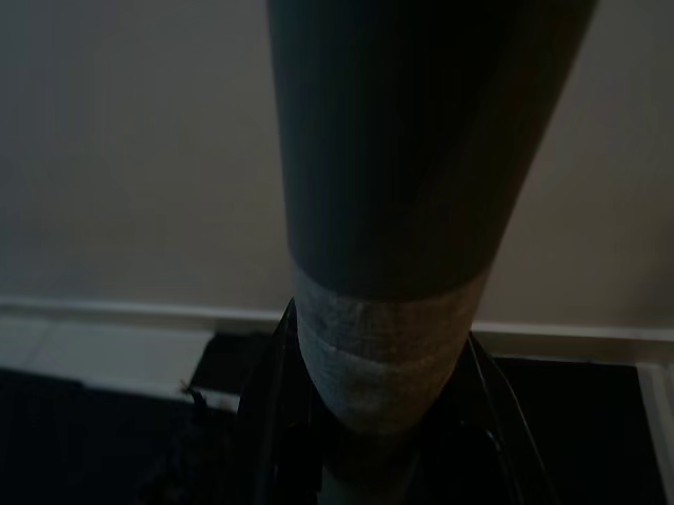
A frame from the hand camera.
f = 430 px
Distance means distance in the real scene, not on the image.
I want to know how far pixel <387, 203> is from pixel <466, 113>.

13 mm.

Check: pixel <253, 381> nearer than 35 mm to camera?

No.

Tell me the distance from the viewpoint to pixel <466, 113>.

45 mm.

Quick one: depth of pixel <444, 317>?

58 mm.

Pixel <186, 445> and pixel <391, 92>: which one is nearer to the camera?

Pixel <391, 92>.

